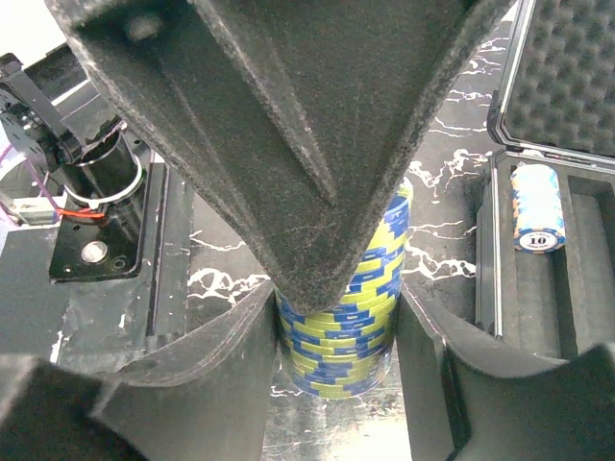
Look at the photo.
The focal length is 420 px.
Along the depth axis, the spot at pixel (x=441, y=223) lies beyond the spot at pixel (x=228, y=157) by 30.2 centimetres.
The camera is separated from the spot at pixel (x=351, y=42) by 6.8 centimetres.
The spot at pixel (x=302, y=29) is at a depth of 6.8 centimetres.
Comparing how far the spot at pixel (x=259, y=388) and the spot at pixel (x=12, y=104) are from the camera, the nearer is the spot at pixel (x=259, y=388).
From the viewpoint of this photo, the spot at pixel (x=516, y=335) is 27.4 centimetres away.
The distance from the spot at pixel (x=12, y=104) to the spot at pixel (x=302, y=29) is 29.2 centimetres.
